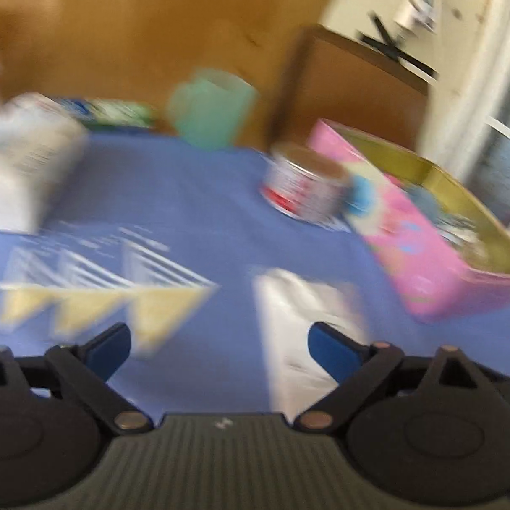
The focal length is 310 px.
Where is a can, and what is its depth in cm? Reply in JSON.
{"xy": [305, 185], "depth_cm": 29.1}
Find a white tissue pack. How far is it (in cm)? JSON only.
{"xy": [4, 176], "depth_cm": 16.8}
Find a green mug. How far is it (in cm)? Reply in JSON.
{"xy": [207, 110], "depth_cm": 37.4}
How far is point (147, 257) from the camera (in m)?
0.218
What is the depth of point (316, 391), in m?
0.166
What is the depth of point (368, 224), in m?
0.311
